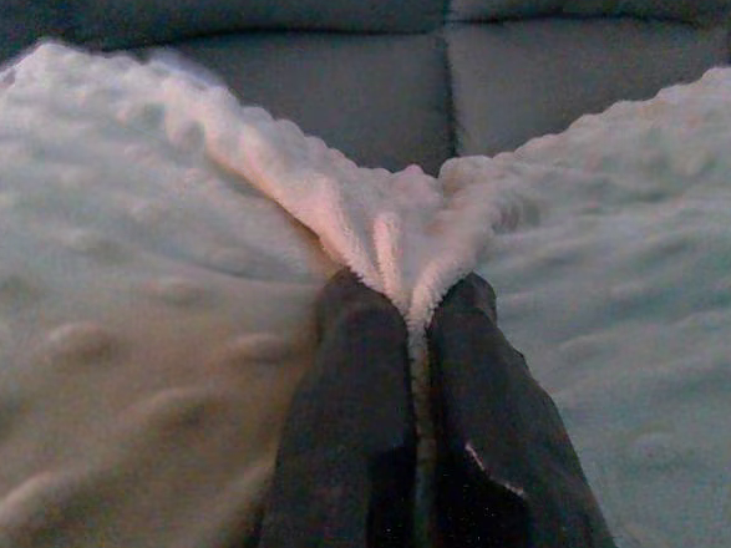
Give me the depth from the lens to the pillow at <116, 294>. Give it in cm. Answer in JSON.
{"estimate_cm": 8.4}
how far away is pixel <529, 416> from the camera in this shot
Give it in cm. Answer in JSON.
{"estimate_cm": 6.2}
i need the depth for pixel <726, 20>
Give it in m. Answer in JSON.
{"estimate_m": 0.862}
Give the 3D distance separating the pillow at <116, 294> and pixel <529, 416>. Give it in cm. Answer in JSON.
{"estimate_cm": 6.8}
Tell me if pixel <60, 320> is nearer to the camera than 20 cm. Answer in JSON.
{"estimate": true}
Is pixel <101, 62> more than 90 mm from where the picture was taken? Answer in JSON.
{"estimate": true}
